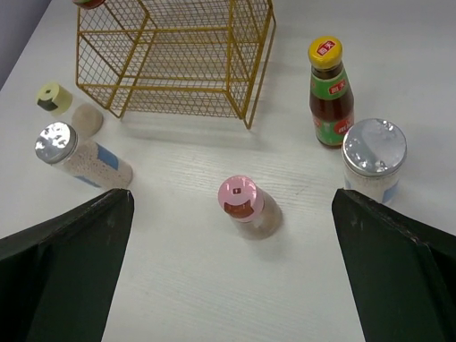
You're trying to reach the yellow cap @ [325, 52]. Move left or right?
right

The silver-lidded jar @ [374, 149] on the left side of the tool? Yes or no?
no

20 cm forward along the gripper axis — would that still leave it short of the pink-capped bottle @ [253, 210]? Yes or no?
no

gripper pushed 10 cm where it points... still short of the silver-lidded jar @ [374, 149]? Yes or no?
yes

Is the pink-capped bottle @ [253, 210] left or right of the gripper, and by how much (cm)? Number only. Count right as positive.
2.4

